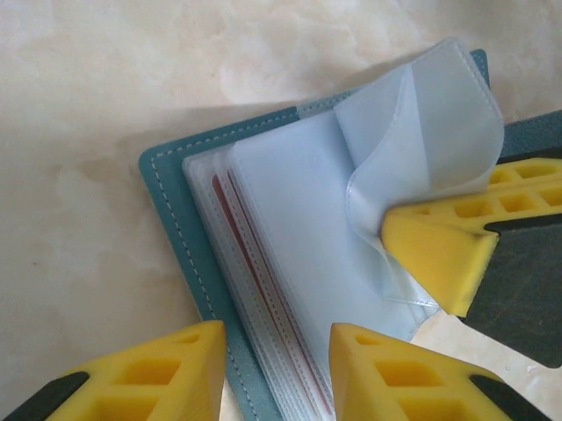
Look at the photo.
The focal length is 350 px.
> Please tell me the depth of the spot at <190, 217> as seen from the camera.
105 millimetres.
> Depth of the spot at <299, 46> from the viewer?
127 millimetres.
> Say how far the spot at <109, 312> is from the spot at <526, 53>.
251 millimetres.
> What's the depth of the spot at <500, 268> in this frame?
98 millimetres.
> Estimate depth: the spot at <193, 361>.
68 millimetres.
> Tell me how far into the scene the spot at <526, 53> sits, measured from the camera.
200 millimetres.
